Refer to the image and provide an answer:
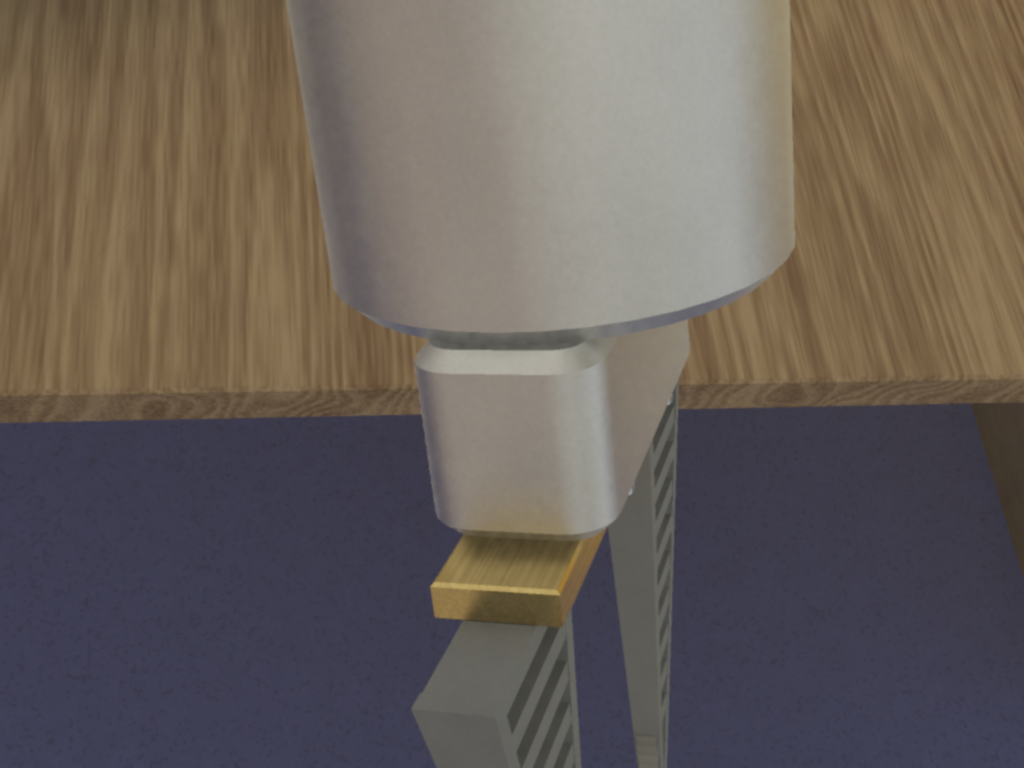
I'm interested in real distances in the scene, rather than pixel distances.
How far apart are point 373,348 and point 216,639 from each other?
29.04 inches

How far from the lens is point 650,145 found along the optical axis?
166 mm

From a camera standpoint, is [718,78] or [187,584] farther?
[187,584]

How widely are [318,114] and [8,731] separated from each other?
1.14 metres

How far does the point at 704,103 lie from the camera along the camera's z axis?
0.551 ft

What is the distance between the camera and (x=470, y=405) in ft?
0.59

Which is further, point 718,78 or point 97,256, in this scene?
point 97,256

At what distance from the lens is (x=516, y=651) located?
0.17 m

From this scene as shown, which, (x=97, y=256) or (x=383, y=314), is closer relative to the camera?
(x=383, y=314)

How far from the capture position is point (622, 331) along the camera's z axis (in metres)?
0.18

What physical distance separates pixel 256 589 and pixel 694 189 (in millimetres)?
1164

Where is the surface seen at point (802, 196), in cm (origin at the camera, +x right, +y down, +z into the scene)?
(15.2, -9.8, 68.0)

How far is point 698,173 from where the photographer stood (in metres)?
0.17

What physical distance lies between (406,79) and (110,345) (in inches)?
17.42

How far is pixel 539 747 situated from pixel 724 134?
88 mm

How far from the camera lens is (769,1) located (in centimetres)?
17.4

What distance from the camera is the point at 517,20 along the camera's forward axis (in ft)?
0.52

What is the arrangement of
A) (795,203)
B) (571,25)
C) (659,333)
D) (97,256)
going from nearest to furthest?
(571,25) → (659,333) → (97,256) → (795,203)

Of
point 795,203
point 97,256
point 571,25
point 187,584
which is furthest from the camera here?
point 187,584

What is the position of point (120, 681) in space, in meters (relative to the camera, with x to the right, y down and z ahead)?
(-0.366, 0.278, 1.217)

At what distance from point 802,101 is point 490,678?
0.60 m

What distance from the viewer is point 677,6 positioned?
0.531 ft

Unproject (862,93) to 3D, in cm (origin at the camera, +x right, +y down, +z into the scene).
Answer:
(19.5, -16.2, 72.3)
